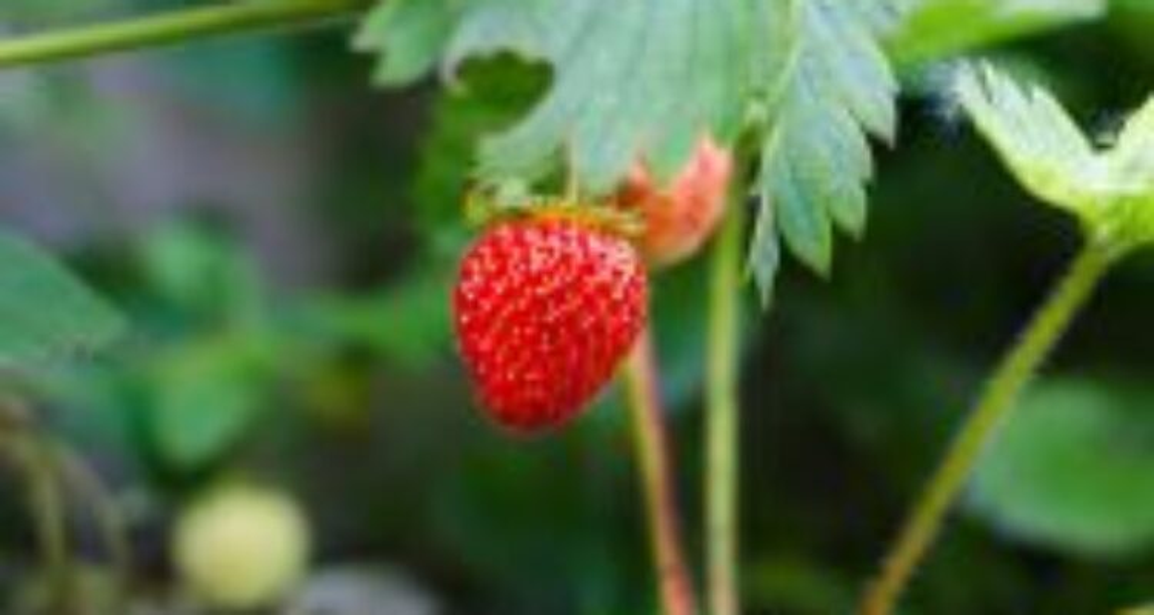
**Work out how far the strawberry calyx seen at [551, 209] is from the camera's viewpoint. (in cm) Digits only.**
41.4

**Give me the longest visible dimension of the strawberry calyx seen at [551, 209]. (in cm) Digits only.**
1.8

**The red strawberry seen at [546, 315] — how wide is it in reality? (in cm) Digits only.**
1.8

